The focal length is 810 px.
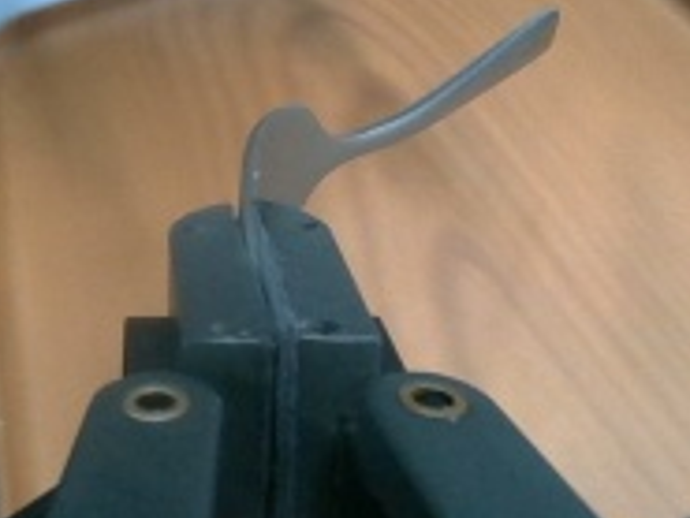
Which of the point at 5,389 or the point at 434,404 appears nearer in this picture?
the point at 434,404

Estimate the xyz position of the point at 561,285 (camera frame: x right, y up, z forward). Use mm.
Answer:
(59, -7, 247)

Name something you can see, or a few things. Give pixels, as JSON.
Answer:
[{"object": "thin metal utensil", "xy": [397, 117]}]

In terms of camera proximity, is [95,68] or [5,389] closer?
[5,389]

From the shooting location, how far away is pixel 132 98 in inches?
11.85

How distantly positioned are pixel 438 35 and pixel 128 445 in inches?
10.68

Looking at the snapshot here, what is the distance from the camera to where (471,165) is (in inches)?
10.79

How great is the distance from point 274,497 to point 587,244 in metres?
0.19

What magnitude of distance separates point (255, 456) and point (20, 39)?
29.4 centimetres

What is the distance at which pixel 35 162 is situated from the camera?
0.28m

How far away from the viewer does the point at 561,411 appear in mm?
224

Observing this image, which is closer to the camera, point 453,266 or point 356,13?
point 453,266

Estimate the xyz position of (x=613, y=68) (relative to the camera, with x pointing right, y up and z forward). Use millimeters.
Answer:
(88, 65, 296)

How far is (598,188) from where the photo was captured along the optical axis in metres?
0.27

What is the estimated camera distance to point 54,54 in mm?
320

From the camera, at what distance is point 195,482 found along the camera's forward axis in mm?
63

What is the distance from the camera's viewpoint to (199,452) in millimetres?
66

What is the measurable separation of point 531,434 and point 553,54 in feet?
0.47
